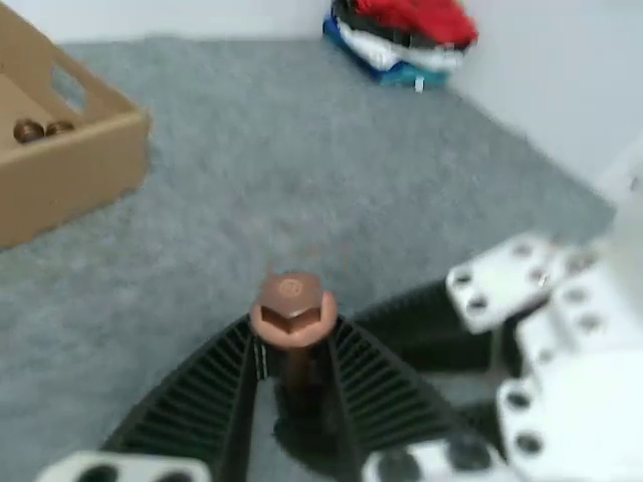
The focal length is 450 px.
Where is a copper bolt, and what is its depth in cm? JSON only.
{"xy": [292, 306], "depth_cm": 11.2}
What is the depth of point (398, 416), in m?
0.083
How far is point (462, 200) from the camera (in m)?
0.385
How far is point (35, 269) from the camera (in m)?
0.214
